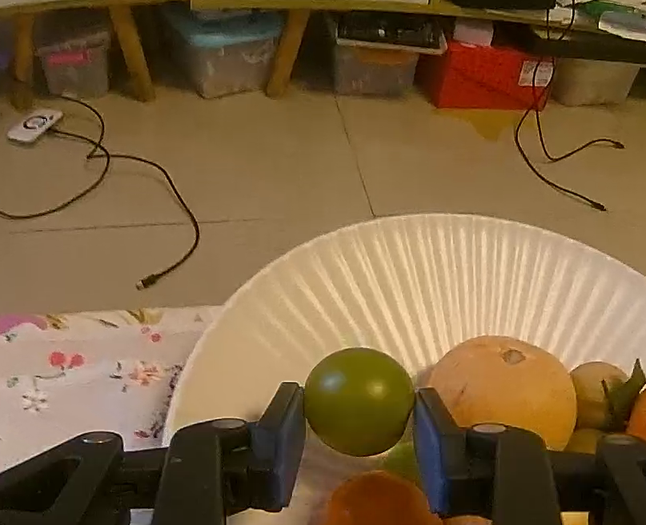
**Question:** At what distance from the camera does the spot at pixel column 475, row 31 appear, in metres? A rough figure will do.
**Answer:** 0.96

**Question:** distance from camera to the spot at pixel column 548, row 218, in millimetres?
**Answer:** 844

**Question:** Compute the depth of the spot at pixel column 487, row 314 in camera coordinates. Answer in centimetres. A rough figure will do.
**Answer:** 23

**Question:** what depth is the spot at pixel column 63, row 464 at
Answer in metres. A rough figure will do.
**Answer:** 0.09

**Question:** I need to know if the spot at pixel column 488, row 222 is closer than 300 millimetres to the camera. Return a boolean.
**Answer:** True

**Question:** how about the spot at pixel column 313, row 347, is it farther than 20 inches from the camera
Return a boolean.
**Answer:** False

